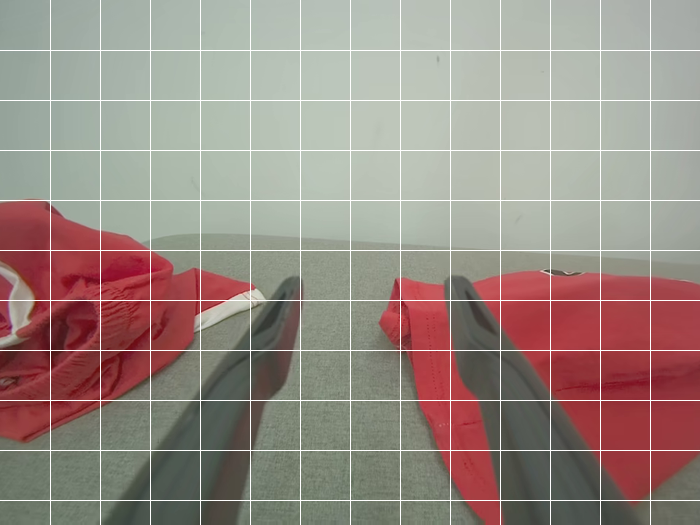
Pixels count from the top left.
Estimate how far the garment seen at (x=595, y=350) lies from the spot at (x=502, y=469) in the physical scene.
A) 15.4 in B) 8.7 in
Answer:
B) 8.7 in
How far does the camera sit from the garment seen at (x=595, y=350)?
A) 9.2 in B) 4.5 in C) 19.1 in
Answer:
A) 9.2 in
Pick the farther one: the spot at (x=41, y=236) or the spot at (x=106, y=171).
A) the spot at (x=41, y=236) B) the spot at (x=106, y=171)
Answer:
B) the spot at (x=106, y=171)
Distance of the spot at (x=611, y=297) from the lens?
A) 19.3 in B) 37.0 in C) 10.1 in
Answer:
C) 10.1 in
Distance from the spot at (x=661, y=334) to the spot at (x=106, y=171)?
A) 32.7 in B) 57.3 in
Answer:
A) 32.7 in
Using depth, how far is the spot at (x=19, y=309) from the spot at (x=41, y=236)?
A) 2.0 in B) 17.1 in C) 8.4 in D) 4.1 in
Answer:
A) 2.0 in
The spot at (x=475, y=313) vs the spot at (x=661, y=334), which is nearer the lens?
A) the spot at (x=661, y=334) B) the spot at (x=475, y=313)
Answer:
B) the spot at (x=475, y=313)
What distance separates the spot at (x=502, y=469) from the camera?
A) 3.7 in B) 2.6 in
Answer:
B) 2.6 in
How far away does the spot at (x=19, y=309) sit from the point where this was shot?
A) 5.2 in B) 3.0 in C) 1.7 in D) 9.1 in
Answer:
D) 9.1 in
